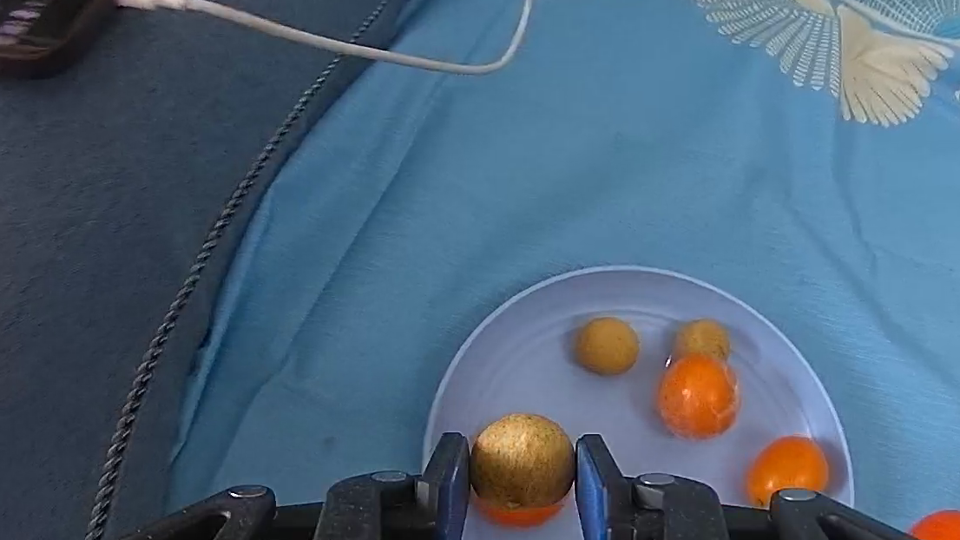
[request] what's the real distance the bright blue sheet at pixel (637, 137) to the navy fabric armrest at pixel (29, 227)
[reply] Roughly 31.6 centimetres.
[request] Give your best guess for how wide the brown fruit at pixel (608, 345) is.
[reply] Around 2.9 centimetres across.
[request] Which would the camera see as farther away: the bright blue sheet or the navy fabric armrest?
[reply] That's the bright blue sheet.
